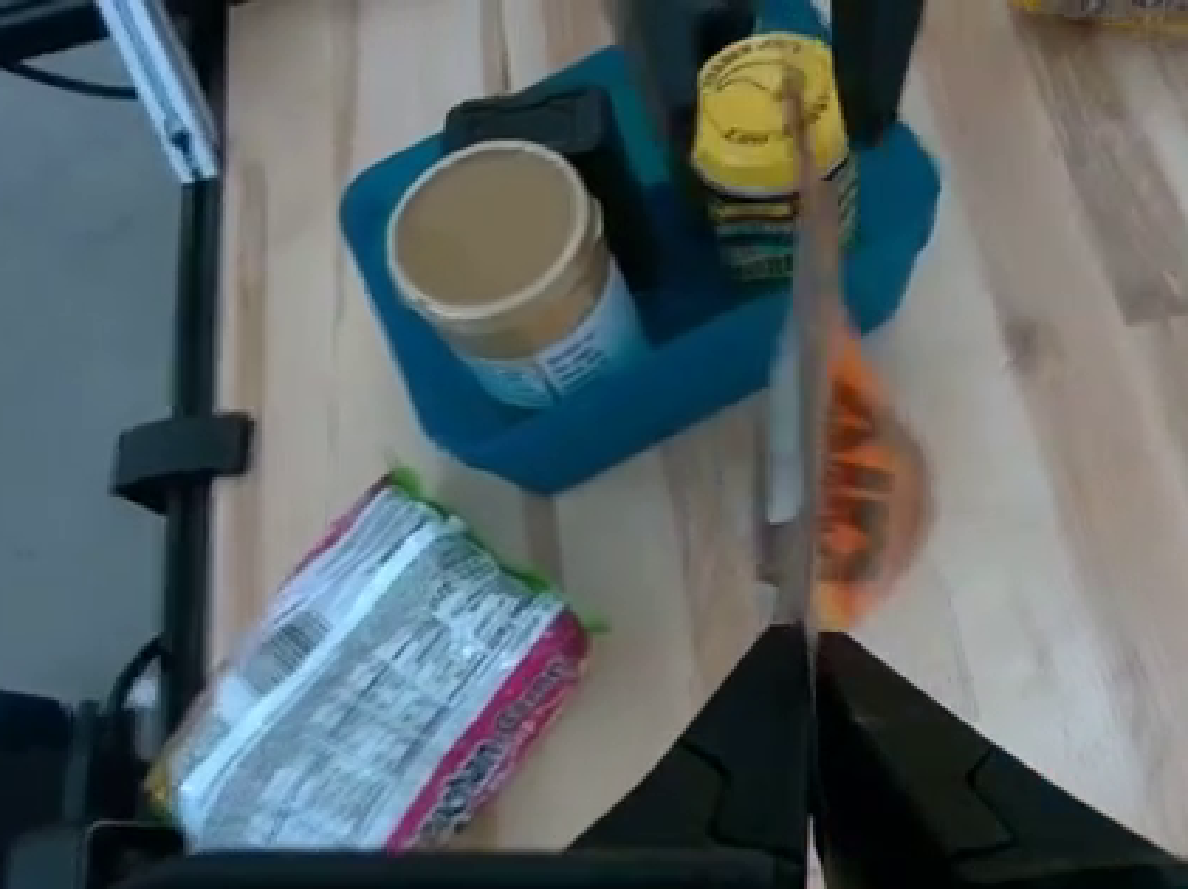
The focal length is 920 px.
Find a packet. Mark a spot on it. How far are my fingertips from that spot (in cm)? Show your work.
Where the fingertips would meet: at (814, 669), depth: about 10.9 cm
Packet: at (376, 706), depth: about 28.4 cm
Ahead = object depth - fingertip depth = 28.4 - 10.9 = 17.5 cm
Right of the fingertips: about -11.9 cm
Down from the fingertips: about 4.2 cm
Distance = sqrt(ahead^2 + right^2 + down^2) = sqrt(17.5^2 + (-11.9)^2 + 4.2^2) = 21.6 cm
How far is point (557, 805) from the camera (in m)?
0.31
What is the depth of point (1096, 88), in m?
0.37
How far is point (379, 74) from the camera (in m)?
0.44
